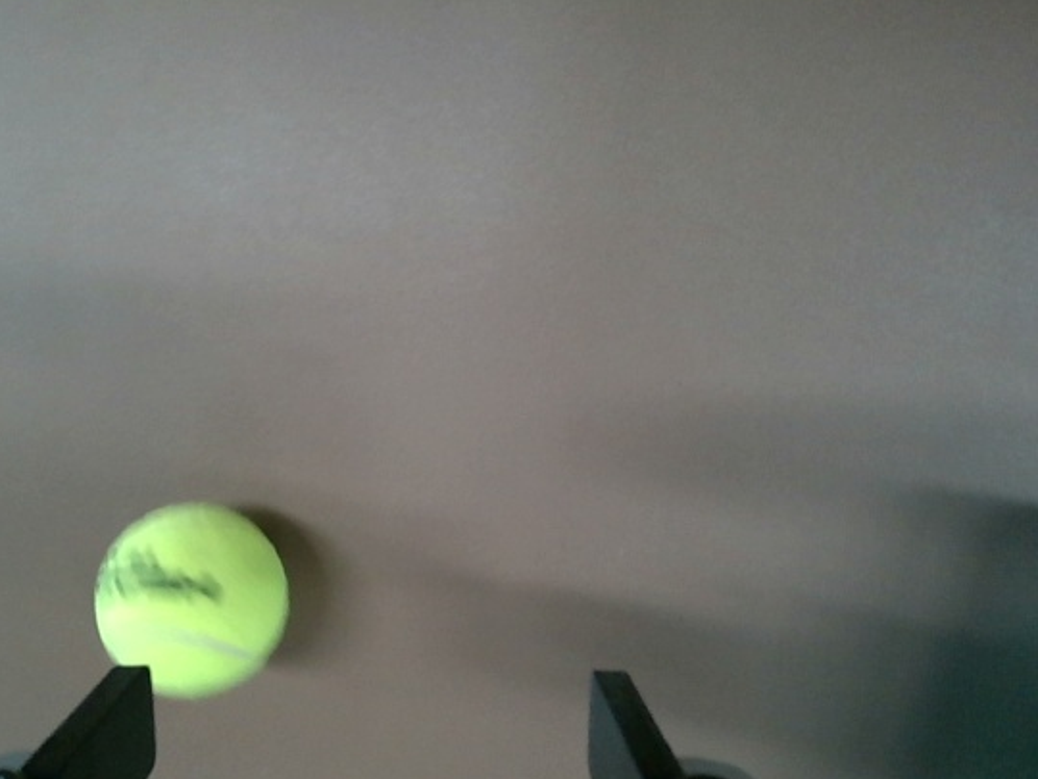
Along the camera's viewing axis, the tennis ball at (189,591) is 24.1 cm out.
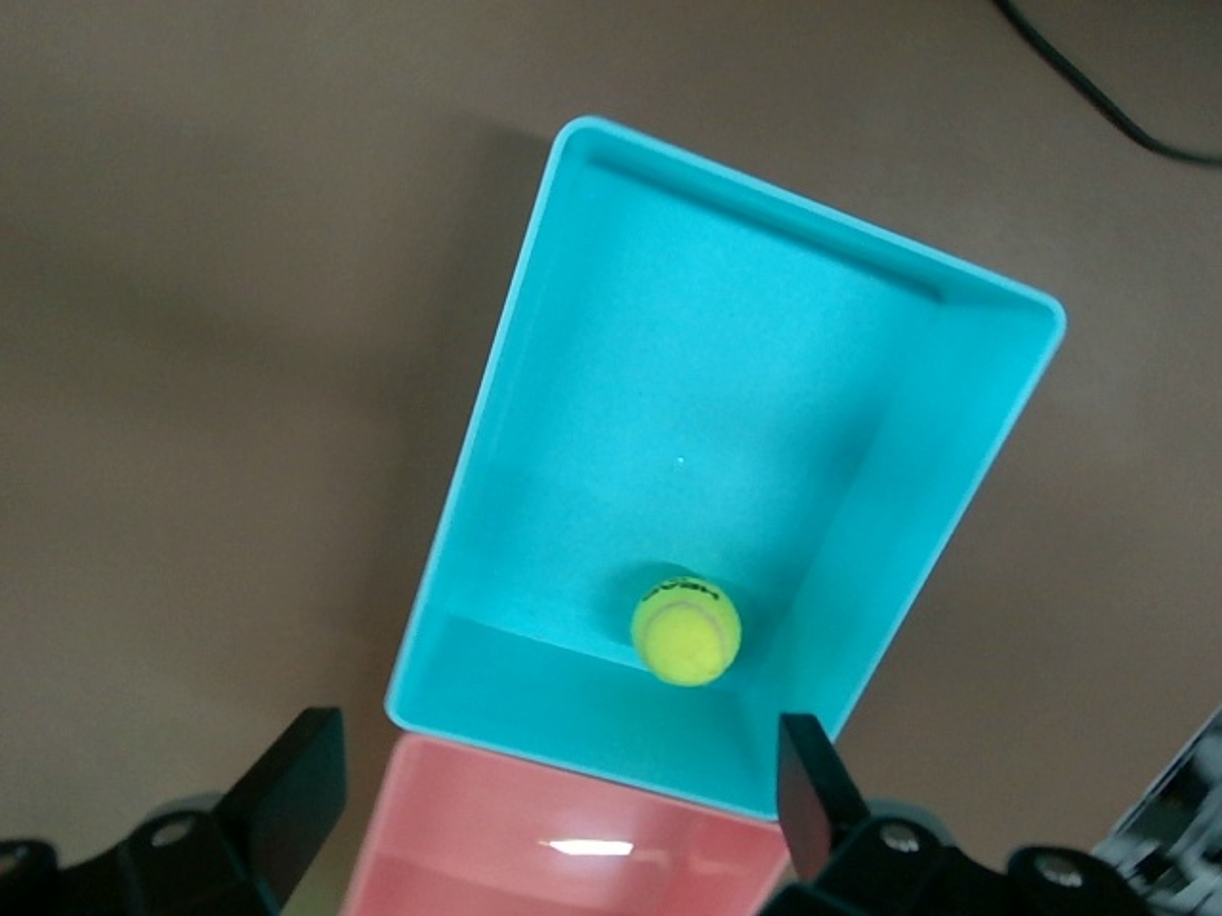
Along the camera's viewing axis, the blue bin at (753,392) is 44.1 cm out.
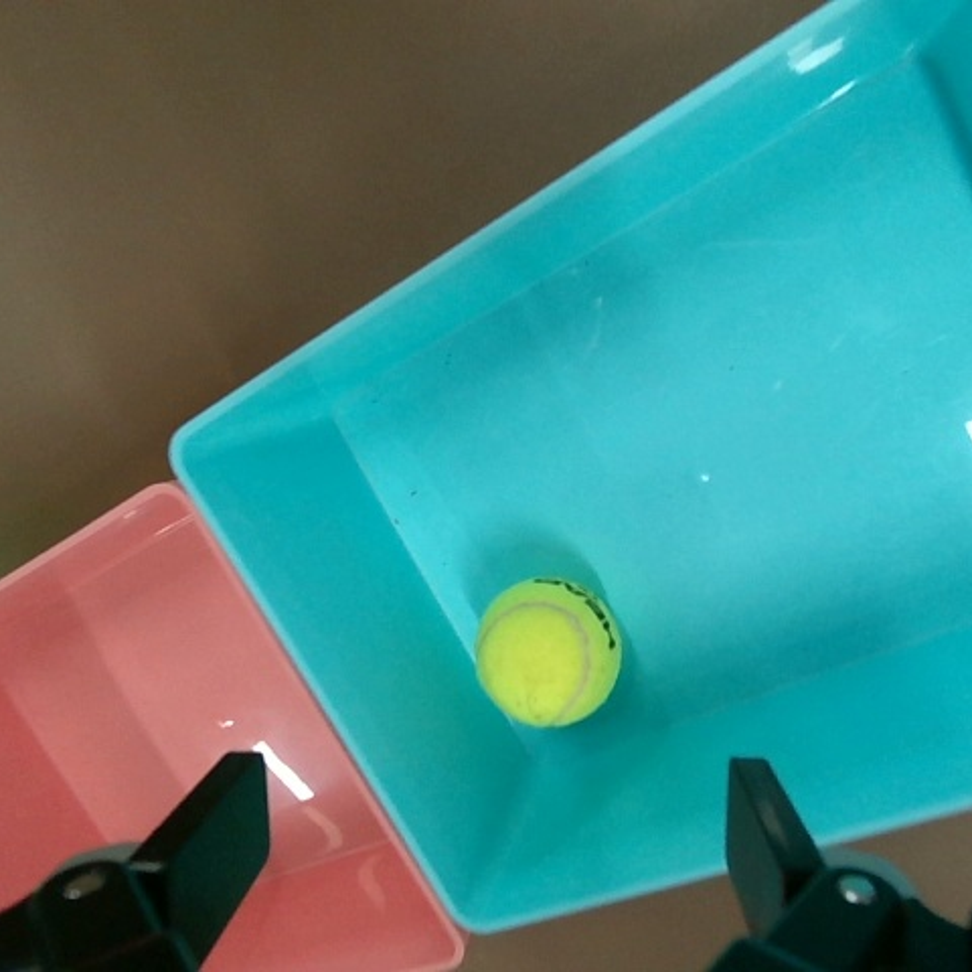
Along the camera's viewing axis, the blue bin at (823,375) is 32.4 cm out.
